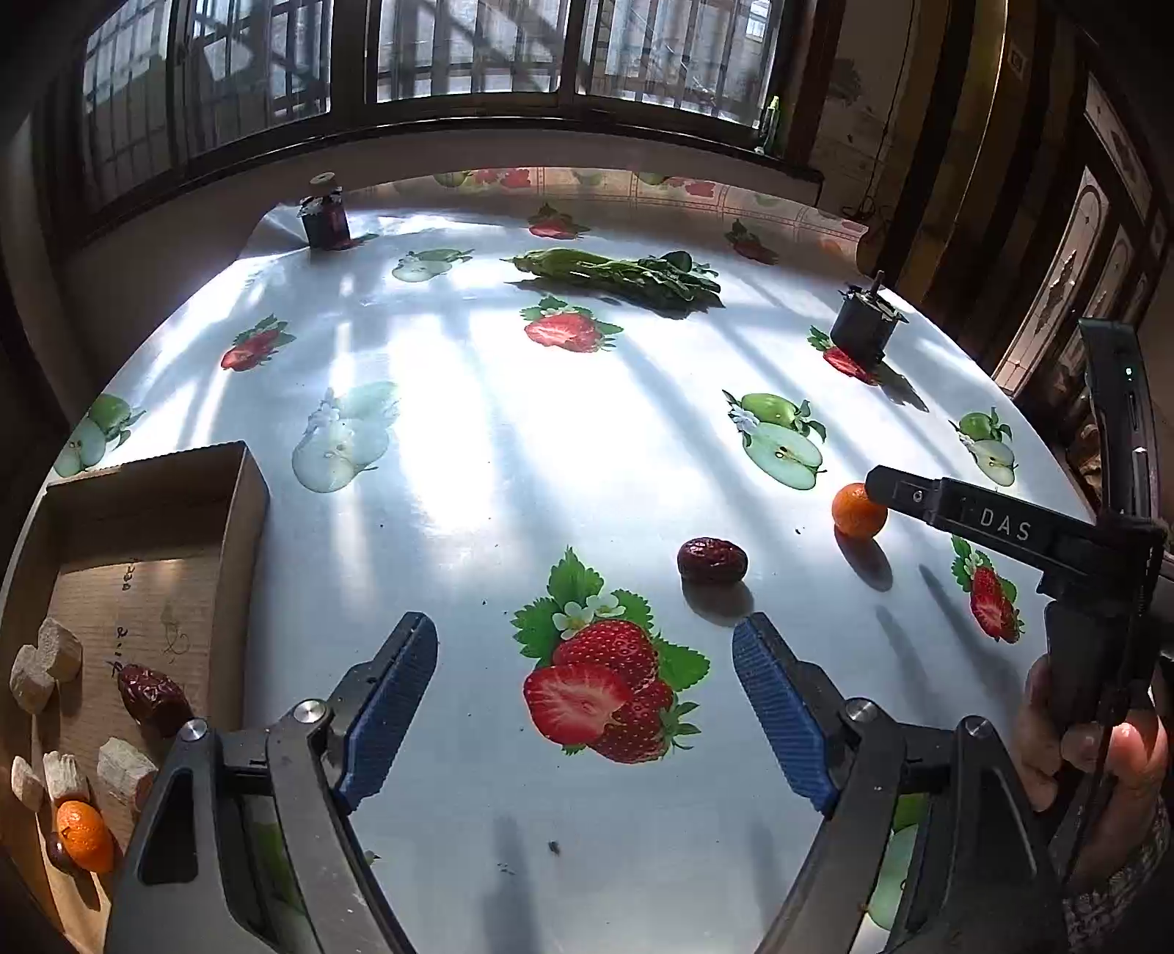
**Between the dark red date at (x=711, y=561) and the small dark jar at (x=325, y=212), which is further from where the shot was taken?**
the small dark jar

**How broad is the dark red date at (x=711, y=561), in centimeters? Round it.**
2cm

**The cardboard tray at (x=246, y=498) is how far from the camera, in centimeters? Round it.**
17cm

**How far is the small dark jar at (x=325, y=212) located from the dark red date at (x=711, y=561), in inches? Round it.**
23in

